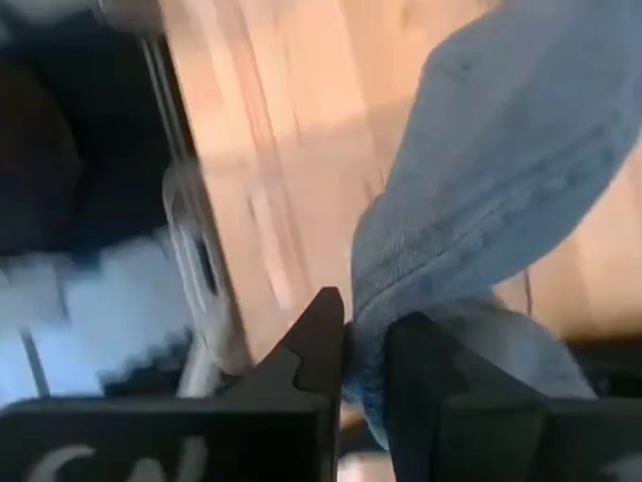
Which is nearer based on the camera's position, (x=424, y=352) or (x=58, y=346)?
(x=424, y=352)

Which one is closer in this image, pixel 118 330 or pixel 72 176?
pixel 72 176

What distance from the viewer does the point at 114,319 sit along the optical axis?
153.4 cm

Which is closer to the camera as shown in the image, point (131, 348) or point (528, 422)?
point (528, 422)

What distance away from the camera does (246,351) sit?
46.9 cm

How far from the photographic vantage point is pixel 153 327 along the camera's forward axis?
1482 mm

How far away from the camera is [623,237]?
32.7 centimetres

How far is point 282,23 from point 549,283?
32.4cm

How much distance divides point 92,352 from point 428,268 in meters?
1.775

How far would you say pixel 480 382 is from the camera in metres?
0.062

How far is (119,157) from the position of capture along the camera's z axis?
73.0cm

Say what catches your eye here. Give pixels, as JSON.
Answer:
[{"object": "hat", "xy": [522, 149]}]

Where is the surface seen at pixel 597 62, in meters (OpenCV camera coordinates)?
(0.067, -0.043, 0.104)

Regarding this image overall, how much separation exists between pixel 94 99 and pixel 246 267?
0.476 metres

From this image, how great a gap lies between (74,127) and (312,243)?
55.3cm

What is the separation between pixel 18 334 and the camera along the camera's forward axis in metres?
1.576

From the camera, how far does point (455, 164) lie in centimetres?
10.3

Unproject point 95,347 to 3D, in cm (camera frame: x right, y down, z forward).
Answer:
(-82.5, 39.0, 158.4)
